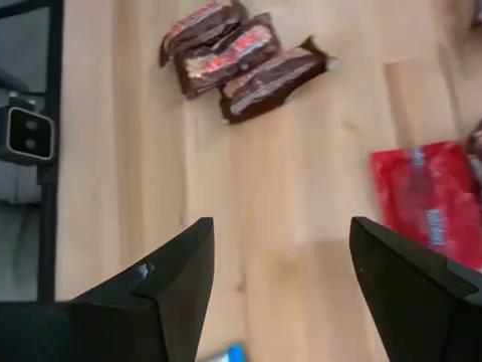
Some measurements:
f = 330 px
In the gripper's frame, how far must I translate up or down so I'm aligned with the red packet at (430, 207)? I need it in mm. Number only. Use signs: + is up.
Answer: -44
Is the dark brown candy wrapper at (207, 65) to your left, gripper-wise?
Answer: yep
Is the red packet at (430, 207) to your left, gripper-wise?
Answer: nope
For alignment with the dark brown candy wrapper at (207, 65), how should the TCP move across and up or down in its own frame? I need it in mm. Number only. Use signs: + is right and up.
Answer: -57, 48
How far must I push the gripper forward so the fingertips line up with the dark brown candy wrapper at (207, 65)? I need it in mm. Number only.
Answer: 201
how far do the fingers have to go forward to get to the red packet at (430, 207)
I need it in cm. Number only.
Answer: 11.3
